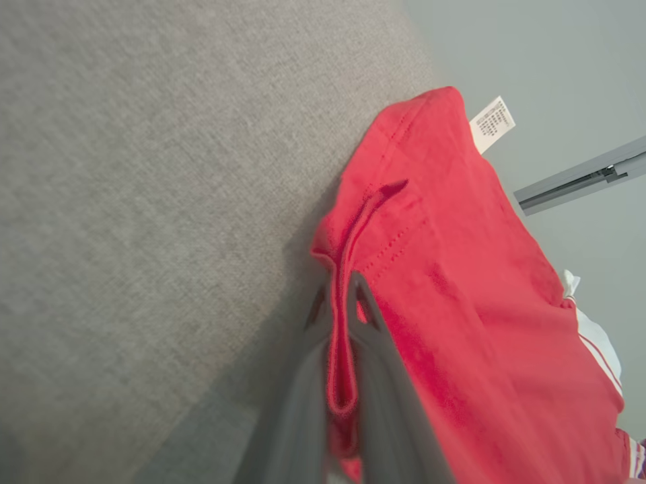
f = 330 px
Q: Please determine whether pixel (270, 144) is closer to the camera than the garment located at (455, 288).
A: Yep
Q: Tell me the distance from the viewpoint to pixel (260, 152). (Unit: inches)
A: About 4.6 inches
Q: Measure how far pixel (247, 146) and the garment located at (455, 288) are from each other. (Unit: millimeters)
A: About 106 millimeters
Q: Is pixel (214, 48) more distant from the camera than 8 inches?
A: Nope
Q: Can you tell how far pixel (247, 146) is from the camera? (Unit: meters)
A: About 0.114 meters
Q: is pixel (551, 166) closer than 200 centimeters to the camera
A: Yep
